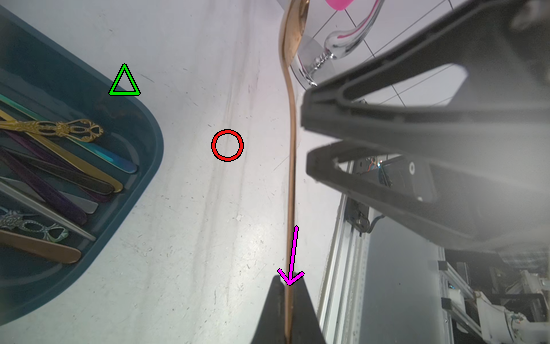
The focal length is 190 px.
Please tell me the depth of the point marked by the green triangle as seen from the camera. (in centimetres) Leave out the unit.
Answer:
22.1
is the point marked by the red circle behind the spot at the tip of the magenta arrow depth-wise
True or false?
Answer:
True
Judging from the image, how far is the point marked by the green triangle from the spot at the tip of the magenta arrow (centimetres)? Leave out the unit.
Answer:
27.4
